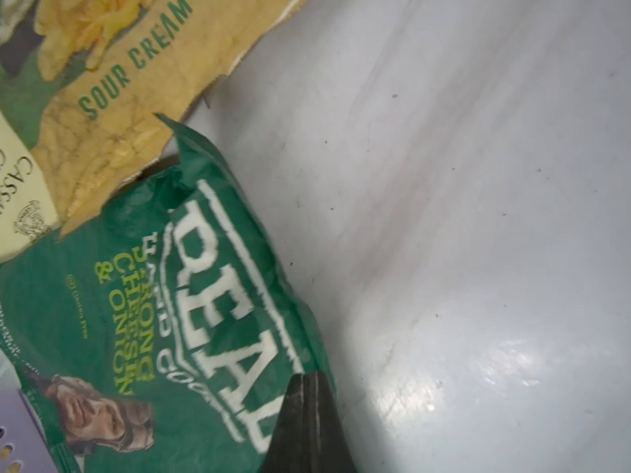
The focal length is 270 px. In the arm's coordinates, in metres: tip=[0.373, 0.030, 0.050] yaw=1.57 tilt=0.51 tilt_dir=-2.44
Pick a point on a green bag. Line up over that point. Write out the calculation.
Green bag: pixel (157, 334)
Spot straight below the gripper: (334, 342)
Gap right in the image ≈ -0.088 m
Gap up in the image ≈ 0.000 m
Image right, in the arm's axes = (cos(yaw), sin(yaw)) = (cos(1.57), sin(1.57)) = (0.001, 1.000)
Image up, in the arm's axes = (-sin(yaw), cos(yaw)) = (-1.000, 0.001)
Move = gap right × image right + gap up × image up = -0.088 × (0.001, 1.000) + 0.000 × (-1.000, 0.001) = (0.000, -0.088) m
Goal = tip + move = (0.373, 0.030) + (0.000, -0.088) = (0.373, -0.058) m
Length of the move = √(0.000² + (-0.088)²) = 0.088 m
Lined up already (within 0.02 m)? 0.088 ≥ 0.02, so no
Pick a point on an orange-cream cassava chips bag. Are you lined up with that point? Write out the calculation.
Orange-cream cassava chips bag: pixel (80, 66)
Spot straight below the gripper: (334, 342)
Gap right in the image ≈ -0.130 m
Gap up in the image ≈ 0.128 m
Image right, in the arm's axes = (cos(yaw), sin(yaw)) = (cos(1.57), sin(1.57)) = (0.001, 1.000)
Image up, in the arm's axes = (-sin(yaw), cos(yaw)) = (-1.000, 0.001)
Move = gap right × image right + gap up × image up = -0.130 × (0.001, 1.000) + 0.128 × (-1.000, 0.001) = (-0.128, -0.130) m
Goal = tip + move = (0.373, 0.030) + (-0.128, -0.130) = (0.245, -0.100) m
Length of the move = √((-0.128)² + (-0.130)²) = 0.182 m
Lined up (within 0.02 m)? 0.182 ≥ 0.02, so no
